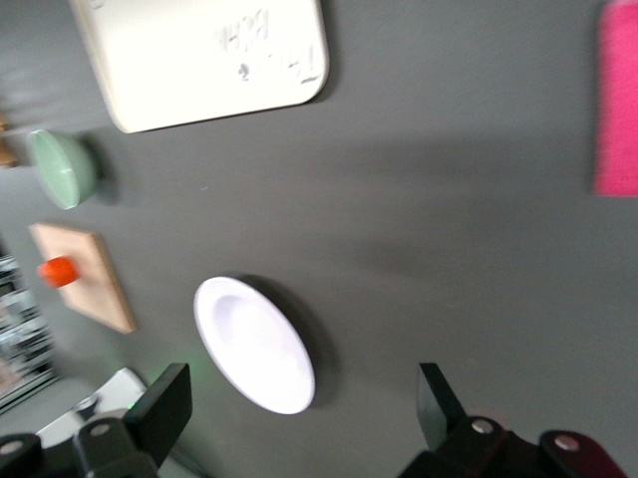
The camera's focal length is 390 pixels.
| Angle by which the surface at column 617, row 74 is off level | 11° |
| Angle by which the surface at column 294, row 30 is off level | 2° |
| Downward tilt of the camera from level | 46° |
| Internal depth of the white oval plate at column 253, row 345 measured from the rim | 29 mm |
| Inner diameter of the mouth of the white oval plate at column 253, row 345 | 200 mm |
